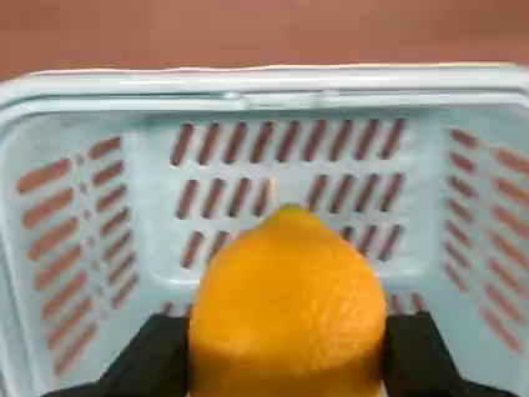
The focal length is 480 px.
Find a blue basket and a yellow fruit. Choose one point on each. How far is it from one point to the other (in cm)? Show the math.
Blue basket: at (90, 189), depth: about 32.5 cm
Yellow fruit: at (287, 326), depth: about 12.0 cm
Difference across the image: about 15.1 cm
Depth difference = 32.5 - 12.0 = 20.5 cm
Distance = sqrt(difference across the image^2 + depth difference^2) = sqrt(15.1^2 + 20.5^2) = 25.5 cm
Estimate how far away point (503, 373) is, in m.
0.32
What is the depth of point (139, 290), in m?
0.40
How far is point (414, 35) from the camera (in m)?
0.39
